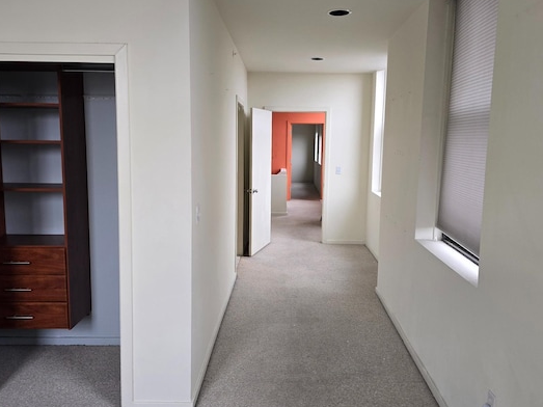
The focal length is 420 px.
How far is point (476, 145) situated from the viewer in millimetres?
2341

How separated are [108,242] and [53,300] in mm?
502

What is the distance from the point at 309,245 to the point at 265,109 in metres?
2.08

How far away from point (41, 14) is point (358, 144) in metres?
4.63

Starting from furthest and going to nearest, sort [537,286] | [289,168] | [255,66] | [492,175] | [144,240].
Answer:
1. [289,168]
2. [255,66]
3. [144,240]
4. [492,175]
5. [537,286]

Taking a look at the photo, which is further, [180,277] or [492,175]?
[180,277]

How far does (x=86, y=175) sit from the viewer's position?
9.58ft

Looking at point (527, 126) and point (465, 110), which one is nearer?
point (527, 126)

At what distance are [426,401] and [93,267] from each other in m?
2.37

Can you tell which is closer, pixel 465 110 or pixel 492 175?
pixel 492 175

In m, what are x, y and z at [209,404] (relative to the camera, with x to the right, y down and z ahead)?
(-0.36, 1.16, 2.47)

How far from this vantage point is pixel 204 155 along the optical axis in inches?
103

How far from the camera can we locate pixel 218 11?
118 inches

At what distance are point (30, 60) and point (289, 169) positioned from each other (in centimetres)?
820

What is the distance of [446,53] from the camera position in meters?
2.76

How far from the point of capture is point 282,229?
7.19 m

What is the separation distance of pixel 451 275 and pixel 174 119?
173 centimetres

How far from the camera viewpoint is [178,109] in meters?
2.15

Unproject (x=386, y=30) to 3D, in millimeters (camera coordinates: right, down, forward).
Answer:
(980, -1469, 3485)

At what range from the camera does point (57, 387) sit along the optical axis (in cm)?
262

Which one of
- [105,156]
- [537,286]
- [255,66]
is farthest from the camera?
[255,66]

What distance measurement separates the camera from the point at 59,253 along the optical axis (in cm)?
271

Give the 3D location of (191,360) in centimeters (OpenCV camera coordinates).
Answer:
(-44, 87, 237)
